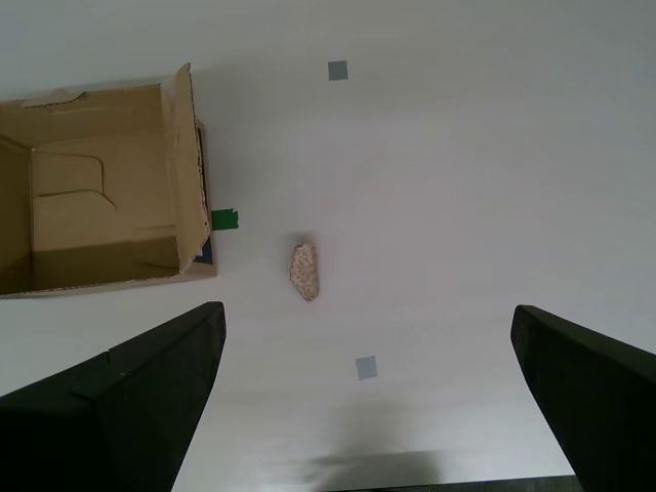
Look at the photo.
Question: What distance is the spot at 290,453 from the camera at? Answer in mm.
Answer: Depth: 476 mm.

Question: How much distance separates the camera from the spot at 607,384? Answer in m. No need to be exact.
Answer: I'd say 0.07 m.

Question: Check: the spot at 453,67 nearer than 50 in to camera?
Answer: yes

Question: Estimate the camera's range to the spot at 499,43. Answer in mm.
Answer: 517 mm, roughly.

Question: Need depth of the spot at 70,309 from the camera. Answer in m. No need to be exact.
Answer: The camera is 0.51 m from the spot at 70,309.

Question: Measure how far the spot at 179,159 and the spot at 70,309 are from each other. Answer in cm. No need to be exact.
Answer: Straight line: 29 cm.

